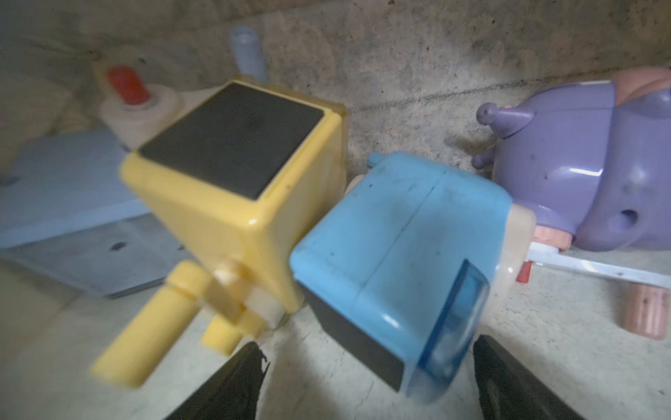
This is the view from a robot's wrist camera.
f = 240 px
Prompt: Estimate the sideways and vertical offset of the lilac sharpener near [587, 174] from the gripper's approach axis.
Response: right: 0.102 m, then up: 0.056 m

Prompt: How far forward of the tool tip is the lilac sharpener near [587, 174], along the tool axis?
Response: 0.038 m

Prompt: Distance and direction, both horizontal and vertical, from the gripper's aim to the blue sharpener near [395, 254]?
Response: right: 0.013 m, then up: 0.043 m

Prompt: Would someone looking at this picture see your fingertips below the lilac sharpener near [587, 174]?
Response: yes

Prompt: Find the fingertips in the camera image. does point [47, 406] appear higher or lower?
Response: lower

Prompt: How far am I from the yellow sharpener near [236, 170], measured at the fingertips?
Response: 0.076 m

